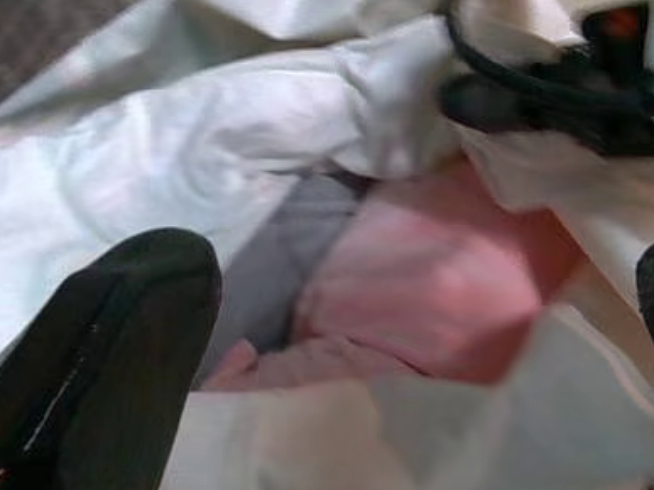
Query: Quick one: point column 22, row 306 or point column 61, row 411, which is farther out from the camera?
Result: point column 22, row 306
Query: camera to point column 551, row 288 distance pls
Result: 33.5cm
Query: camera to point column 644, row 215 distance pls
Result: 28.3cm
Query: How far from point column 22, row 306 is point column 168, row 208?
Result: 8.4cm
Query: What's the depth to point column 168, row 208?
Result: 36.1cm
